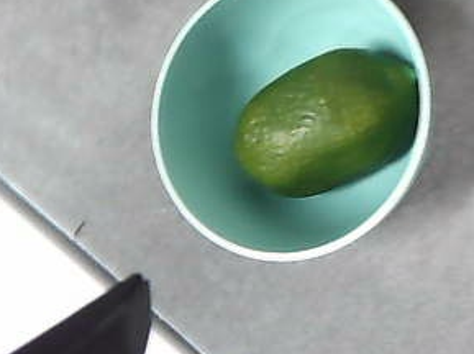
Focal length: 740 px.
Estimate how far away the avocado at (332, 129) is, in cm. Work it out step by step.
Real size ≈ 5.3 cm
Endpoints: (300, 64), (357, 179)
Apparent size = √((357 - 300)² + (179 - 64)²) = 128 px
Distance from the camera = focal length · real size / apparent size = 740 · 5.3 / 128 = 30.6 cm
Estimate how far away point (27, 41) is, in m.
0.415
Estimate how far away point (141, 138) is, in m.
0.379
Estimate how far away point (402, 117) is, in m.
0.299
